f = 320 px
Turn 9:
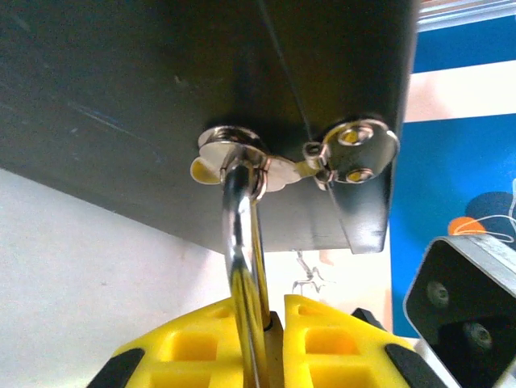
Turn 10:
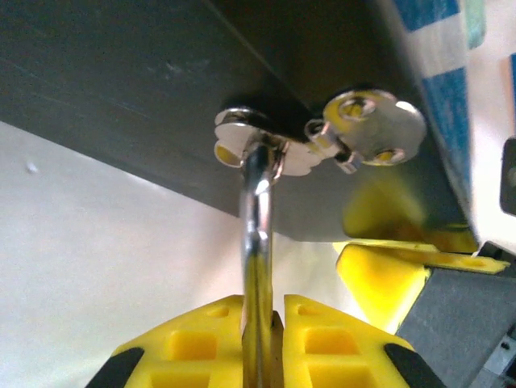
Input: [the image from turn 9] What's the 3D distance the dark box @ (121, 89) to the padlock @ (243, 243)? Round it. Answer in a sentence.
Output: The actual distance between the dark box @ (121, 89) and the padlock @ (243, 243) is close to 4cm.
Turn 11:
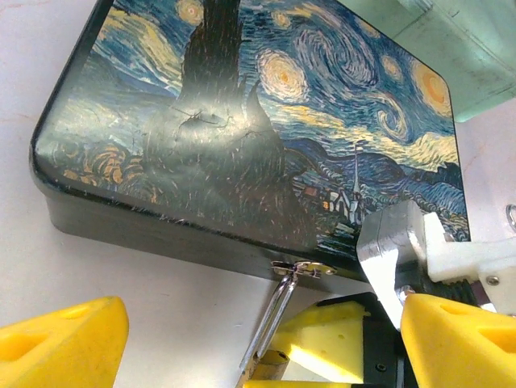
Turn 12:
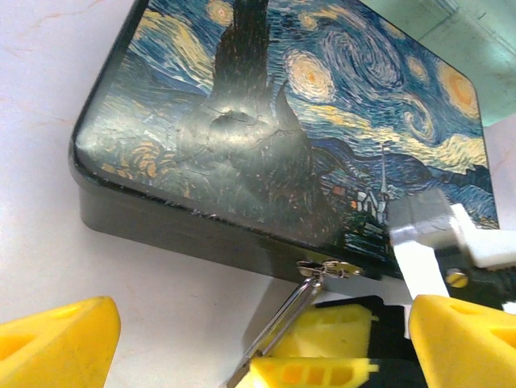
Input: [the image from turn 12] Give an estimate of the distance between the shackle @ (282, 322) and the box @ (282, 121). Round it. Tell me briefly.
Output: distance from the shackle @ (282, 322) to the box @ (282, 121) is roughly 11cm
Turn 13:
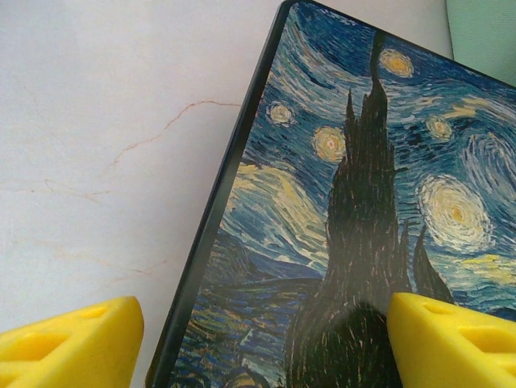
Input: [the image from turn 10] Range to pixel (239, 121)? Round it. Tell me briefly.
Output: The camera is separated from pixel (239, 121) by 6cm.
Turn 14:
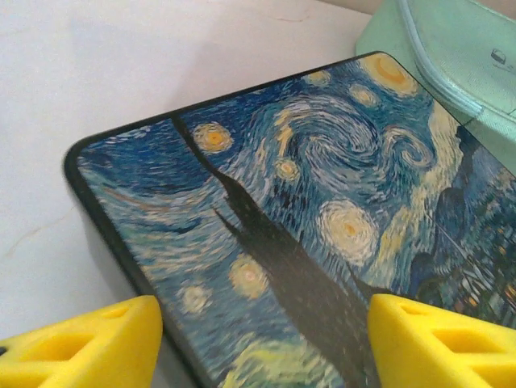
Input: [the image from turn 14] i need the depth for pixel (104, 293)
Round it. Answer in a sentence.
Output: From where the picture was taken, pixel (104, 293) is about 17cm away.
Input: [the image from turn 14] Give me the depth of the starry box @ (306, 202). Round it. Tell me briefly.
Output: Measured from the camera, the starry box @ (306, 202) is 14cm away.
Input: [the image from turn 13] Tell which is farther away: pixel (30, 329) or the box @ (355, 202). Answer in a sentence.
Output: Comparing how far pixel (30, 329) and the box @ (355, 202) are from the camera, the farther is the box @ (355, 202).
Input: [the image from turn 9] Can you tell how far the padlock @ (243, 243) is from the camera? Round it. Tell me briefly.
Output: From the lens, the padlock @ (243, 243) is about 6cm away.
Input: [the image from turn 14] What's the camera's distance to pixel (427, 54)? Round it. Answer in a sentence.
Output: By my estimate, pixel (427, 54) is 26cm from the camera.
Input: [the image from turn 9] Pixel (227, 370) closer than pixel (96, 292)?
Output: Yes.
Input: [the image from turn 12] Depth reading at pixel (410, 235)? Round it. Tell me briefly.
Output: The estimated depth of pixel (410, 235) from the camera is 11cm.
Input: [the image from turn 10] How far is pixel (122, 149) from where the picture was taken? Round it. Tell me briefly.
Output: Looking through the camera, pixel (122, 149) is about 8cm away.
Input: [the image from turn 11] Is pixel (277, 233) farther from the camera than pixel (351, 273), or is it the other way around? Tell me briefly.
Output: For pixel (277, 233) versus pixel (351, 273), the deeper object is pixel (351, 273).
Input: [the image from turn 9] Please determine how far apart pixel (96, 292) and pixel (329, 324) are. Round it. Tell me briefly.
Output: The distance of pixel (96, 292) from pixel (329, 324) is about 8cm.
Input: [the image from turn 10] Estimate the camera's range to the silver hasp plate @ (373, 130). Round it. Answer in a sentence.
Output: The z-distance from the camera to the silver hasp plate @ (373, 130) is 6cm.
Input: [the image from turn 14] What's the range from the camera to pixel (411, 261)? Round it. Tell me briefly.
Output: The range from the camera to pixel (411, 261) is 15cm.
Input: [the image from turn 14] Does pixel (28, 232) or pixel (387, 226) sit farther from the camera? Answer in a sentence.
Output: Between pixel (28, 232) and pixel (387, 226), the one lying at greater depth is pixel (28, 232).
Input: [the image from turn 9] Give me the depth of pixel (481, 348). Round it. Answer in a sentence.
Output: Relative to the camera, pixel (481, 348) sits at a depth of 11cm.
